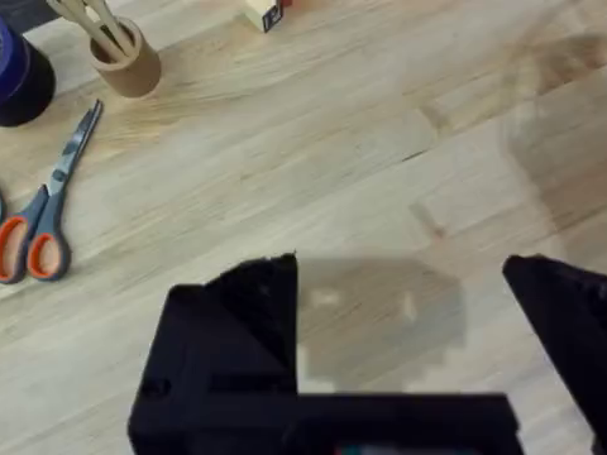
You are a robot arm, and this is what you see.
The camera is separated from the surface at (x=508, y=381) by 44.2 centimetres.
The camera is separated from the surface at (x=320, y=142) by 48.7 centimetres.
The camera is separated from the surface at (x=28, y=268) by 45.5 centimetres.
